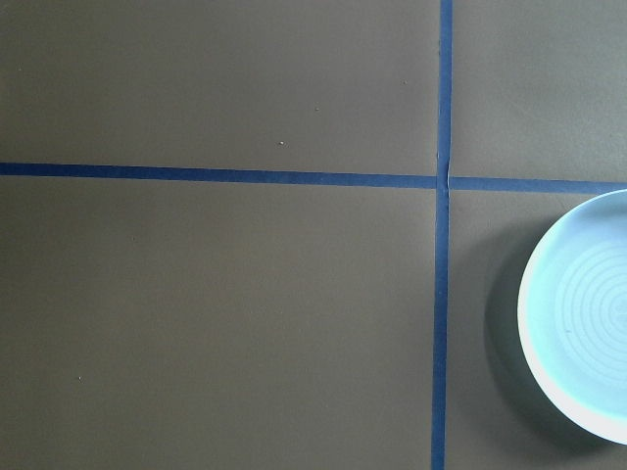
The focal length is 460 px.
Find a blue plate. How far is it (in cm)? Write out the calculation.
Position in the image: (573, 286)
Opposite edges: (572, 210), (572, 420)
Span in pixels = 420 − 210 = 210 px
True span ≈ 15.2 cm
Depth = focal length × true span ÷ span in pixels = 460 × 15.2 ÷ 210 = 33.3 cm
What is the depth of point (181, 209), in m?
0.359
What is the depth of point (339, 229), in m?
0.357
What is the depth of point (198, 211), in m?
0.359
